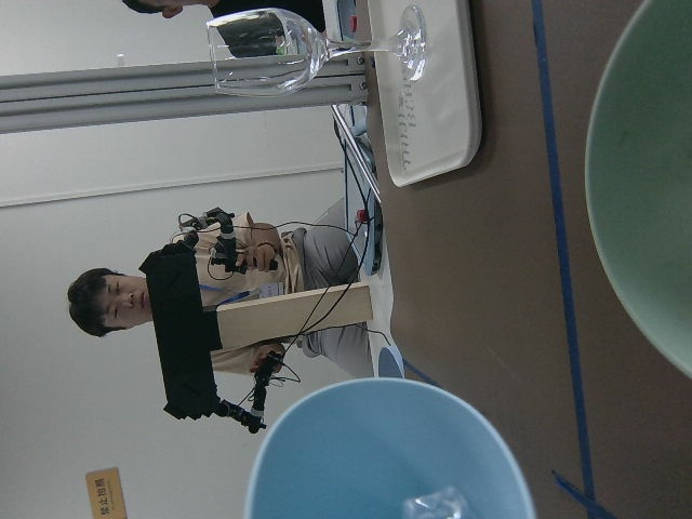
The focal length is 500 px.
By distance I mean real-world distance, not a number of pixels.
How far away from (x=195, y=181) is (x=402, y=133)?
2.09 metres

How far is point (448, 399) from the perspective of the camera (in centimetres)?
19.3

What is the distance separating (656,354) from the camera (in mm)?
255

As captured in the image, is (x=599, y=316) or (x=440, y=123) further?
(x=440, y=123)

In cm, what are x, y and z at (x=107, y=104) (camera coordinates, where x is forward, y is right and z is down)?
(60.6, -28.8, -19.1)

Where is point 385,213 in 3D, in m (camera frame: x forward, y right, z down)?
(0.687, 0.053, -0.067)

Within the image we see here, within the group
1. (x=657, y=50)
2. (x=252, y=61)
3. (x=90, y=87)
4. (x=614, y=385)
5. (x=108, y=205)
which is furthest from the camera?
(x=108, y=205)

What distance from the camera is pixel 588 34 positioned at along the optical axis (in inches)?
10.53

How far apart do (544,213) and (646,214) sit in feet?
0.45

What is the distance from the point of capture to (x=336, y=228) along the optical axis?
1.53 m

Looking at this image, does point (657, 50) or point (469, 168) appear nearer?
point (657, 50)

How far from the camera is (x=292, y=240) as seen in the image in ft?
5.76

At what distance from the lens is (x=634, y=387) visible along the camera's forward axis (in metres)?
0.27

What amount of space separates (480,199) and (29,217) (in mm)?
2491

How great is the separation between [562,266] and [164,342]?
108.5cm

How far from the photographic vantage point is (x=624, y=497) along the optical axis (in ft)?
0.97

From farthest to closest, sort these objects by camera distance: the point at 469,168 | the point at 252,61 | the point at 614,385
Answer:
1. the point at 252,61
2. the point at 469,168
3. the point at 614,385

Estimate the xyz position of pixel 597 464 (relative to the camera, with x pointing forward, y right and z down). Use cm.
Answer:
(31.7, 15.9, 12.8)

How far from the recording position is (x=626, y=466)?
290 millimetres

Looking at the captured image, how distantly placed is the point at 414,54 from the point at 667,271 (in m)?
0.37

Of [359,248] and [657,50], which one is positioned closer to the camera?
[657,50]

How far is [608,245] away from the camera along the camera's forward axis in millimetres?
197

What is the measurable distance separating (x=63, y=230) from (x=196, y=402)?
60.90 inches
